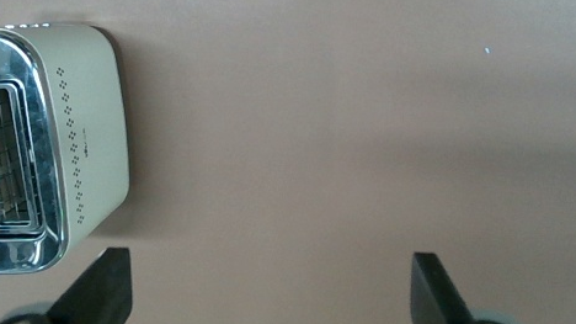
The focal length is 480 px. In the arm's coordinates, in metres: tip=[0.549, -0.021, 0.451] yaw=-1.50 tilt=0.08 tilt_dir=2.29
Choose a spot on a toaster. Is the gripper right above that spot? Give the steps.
Toaster: at (33, 89)
Where the gripper would land: (315, 98)
Gap right in the picture: about -0.257 m
Gap up in the picture: about 0.038 m
Picture right, in the arm's axes = (cos(yaw), sin(yaw)) = (cos(-1.50), sin(-1.50)) = (0.071, -0.997)
Picture up, in the arm's axes = (-sin(yaw), cos(yaw)) = (0.997, 0.071)
Move = gap right * picture right + gap up * picture up = -0.257 * (0.071, -0.997) + 0.038 * (0.997, 0.071) = (0.020, 0.259) m
Target = tip + move = (0.549, -0.021) + (0.020, 0.259) = (0.569, 0.238) m
Length of the move = sqrt(0.020^2 + 0.259^2) = 0.260 m
Lined up (within 0.02 m)? 0.260 >= 0.02, so no
